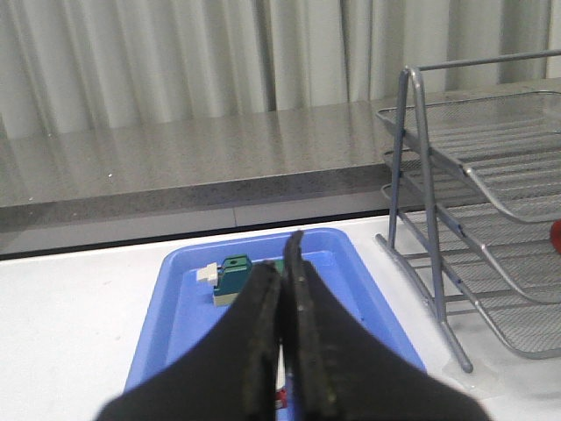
Which is nearest the camera out of the spot at (223,112) and the spot at (297,189)?
That's the spot at (297,189).
Tell me the distance from the camera to the spot at (488,316). Roughly is fine.
37 cm.
is the spot at (545,310) closer than 100 cm to the camera
Answer yes or no.
Yes.
Guess how far the spot at (372,336) is from the lens. Roughly is fine.
8 cm.
For this image, determine the depth of the spot at (128,219). Roughly is fine.
It's about 72 cm away.
